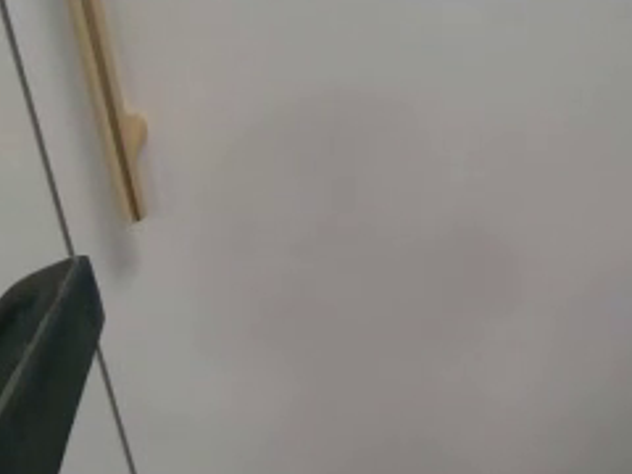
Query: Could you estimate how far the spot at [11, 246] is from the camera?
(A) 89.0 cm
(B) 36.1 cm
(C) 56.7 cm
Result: B
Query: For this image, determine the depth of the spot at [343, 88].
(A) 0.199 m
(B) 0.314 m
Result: B
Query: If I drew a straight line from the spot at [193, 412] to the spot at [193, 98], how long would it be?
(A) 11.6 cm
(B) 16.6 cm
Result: B
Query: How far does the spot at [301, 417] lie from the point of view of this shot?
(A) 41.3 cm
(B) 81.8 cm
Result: A
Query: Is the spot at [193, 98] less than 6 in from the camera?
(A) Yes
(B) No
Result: B
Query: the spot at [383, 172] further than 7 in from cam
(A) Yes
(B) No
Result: A
